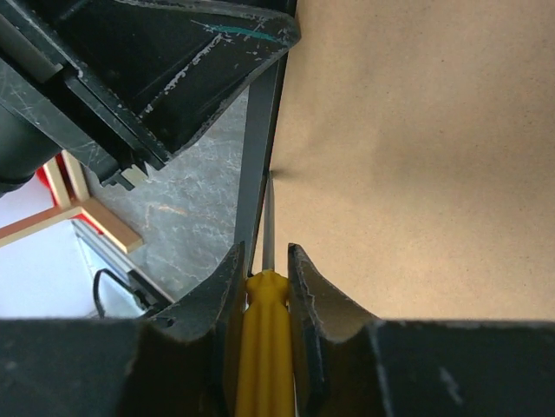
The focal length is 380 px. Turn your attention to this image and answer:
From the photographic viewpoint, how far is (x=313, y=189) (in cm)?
22.2

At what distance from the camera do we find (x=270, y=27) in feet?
0.520

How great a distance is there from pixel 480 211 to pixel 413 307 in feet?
0.236

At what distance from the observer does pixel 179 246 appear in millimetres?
406

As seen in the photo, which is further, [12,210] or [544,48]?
[12,210]

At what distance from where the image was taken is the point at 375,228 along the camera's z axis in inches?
7.96

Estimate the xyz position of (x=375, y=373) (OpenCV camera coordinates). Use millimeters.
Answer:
(9, 15, 33)

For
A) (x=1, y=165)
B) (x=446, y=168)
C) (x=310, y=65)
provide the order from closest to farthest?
1. (x=1, y=165)
2. (x=446, y=168)
3. (x=310, y=65)

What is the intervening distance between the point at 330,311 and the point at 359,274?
148mm

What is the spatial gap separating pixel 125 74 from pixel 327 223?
136 mm

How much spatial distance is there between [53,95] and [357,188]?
143 mm

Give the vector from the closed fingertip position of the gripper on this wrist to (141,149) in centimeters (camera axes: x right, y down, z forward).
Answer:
(-4.9, -4.0, -0.3)

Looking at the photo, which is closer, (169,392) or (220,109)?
(169,392)

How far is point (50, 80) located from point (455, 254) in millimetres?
179

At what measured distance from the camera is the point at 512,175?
0.464 ft

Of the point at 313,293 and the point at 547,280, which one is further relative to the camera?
the point at 547,280

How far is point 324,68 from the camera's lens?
180mm

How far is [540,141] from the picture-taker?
13.1cm

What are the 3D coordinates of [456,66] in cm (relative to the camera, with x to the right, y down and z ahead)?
(6.7, -5.3, 14.0)

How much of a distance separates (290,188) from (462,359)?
20.5 centimetres

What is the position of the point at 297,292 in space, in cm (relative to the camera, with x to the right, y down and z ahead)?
(0.5, 2.1, 9.5)

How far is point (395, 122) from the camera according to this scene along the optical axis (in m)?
0.168

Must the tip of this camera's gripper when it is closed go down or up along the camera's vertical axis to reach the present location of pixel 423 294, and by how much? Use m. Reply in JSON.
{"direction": "down", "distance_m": 0.028}

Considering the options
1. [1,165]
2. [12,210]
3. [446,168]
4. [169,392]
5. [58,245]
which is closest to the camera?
[169,392]

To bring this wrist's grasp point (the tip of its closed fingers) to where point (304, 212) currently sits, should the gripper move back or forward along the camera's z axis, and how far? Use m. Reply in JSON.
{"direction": "forward", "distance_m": 0.085}

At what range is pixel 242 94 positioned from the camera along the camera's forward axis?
0.238 m

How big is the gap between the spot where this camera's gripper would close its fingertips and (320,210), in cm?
8.3
